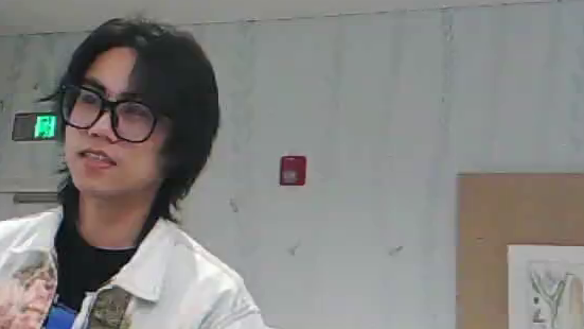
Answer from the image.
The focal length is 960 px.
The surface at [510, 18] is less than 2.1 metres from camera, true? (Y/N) N
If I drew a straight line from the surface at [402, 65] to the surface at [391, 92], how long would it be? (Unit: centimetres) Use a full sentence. The vector from the surface at [402, 65] to the surface at [391, 92] has a length of 13.4 centimetres.
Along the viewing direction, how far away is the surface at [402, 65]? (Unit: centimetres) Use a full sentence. From the viewpoint of this photo, the surface at [402, 65] is 418.2 centimetres away.
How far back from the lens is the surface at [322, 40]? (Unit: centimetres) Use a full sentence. The camera is separated from the surface at [322, 40] by 438.2 centimetres.
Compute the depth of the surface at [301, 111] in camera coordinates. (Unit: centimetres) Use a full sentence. Along the camera's viewing axis, the surface at [301, 111] is 430.2 centimetres out.
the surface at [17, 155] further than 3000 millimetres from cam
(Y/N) Y
